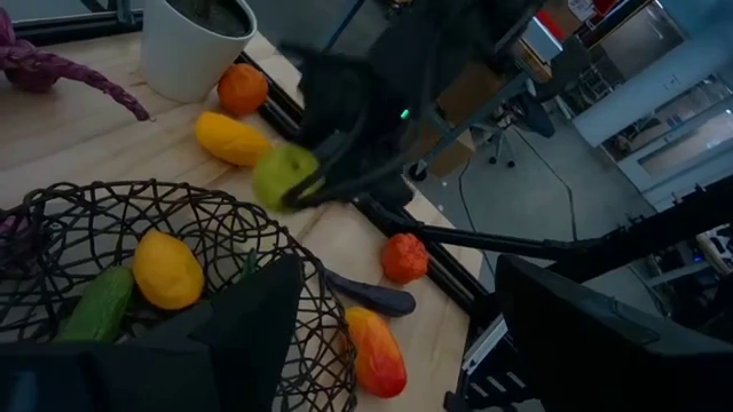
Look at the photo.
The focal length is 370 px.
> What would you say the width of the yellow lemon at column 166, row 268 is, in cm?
6.7
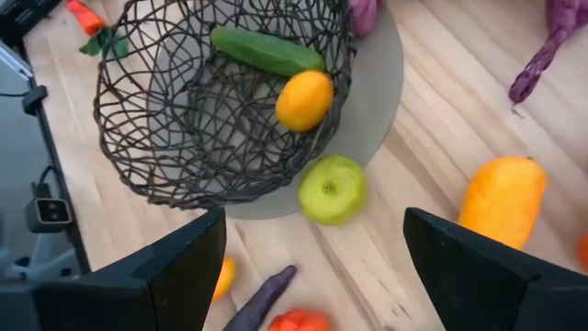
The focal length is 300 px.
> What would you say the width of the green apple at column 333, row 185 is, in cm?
6.7
